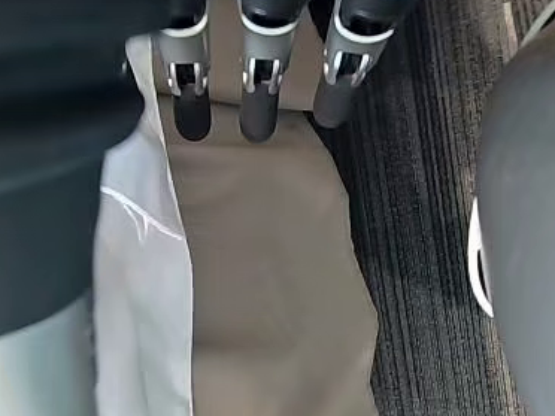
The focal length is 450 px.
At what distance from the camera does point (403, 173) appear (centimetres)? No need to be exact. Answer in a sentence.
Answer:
In this image, the depth of point (403, 173) is roughly 68 cm.
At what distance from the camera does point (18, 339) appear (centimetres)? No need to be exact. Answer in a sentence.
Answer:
In this image, the depth of point (18, 339) is roughly 6 cm.
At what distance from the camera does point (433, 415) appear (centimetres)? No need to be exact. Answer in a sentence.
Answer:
In this image, the depth of point (433, 415) is roughly 69 cm.
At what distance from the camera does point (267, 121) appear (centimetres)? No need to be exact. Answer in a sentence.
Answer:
In this image, the depth of point (267, 121) is roughly 19 cm.
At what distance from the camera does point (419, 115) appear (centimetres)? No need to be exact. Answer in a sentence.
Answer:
In this image, the depth of point (419, 115) is roughly 67 cm.
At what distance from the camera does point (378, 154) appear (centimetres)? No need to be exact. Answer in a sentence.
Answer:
In this image, the depth of point (378, 154) is roughly 70 cm.
